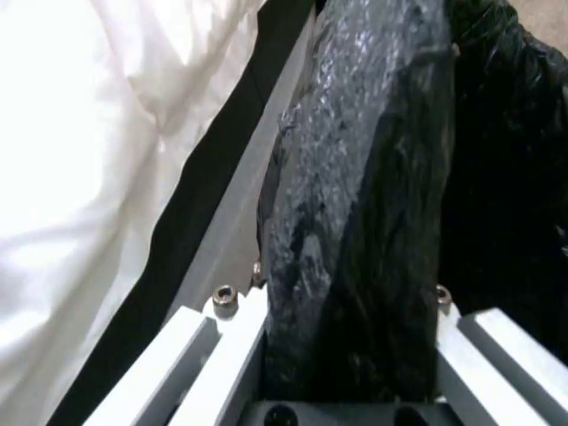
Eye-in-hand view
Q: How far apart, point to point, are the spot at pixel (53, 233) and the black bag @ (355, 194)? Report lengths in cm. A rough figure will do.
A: 19 cm
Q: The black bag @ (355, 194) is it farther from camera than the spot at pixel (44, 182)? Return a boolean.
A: false
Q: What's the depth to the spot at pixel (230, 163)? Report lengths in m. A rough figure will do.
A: 0.44 m
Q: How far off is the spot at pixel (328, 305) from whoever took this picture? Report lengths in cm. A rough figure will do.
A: 6 cm
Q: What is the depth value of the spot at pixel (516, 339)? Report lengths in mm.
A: 70 mm
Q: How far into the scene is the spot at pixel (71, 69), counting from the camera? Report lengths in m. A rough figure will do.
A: 0.19 m
